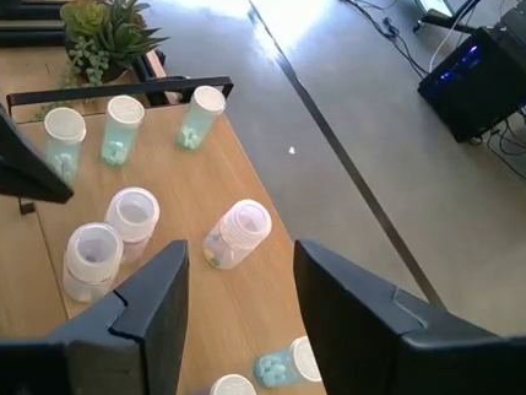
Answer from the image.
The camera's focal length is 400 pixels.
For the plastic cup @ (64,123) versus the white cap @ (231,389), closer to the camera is the white cap.
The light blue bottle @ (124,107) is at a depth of 0.29 meters.
